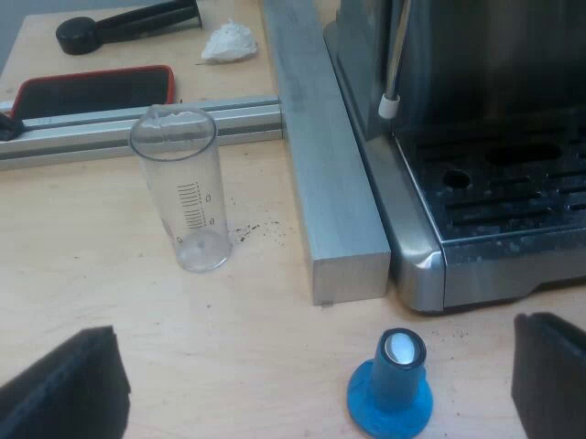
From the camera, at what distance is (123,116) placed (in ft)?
1.596

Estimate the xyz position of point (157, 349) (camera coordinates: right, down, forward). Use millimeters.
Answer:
(-94, 77, 366)

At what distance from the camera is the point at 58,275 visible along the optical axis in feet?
1.341

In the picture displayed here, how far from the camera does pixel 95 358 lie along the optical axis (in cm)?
10.5

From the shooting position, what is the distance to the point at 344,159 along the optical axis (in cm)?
41.0

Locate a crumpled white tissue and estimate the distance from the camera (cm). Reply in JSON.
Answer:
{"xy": [229, 41], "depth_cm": 57.7}

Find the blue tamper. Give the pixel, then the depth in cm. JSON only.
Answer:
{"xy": [391, 384], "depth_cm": 29.4}

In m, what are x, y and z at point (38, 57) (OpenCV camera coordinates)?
(-0.283, -0.191, 0.605)

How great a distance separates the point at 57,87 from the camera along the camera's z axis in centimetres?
54.0

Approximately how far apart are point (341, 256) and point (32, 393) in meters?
0.271

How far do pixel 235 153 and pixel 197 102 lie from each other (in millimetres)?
58

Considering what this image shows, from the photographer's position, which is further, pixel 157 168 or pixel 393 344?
pixel 157 168

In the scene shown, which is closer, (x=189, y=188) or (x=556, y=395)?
(x=556, y=395)

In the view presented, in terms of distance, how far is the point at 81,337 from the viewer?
11.0cm

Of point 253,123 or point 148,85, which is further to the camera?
point 148,85

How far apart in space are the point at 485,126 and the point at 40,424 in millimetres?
398

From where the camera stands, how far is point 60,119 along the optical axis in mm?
487

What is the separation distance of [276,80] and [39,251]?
0.244 m

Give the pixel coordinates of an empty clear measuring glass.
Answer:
(183, 187)

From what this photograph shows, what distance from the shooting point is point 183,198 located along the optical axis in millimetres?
345

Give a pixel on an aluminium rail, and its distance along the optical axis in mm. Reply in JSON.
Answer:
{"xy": [82, 134], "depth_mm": 473}

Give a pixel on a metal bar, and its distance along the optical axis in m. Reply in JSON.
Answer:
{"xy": [325, 155], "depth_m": 0.414}
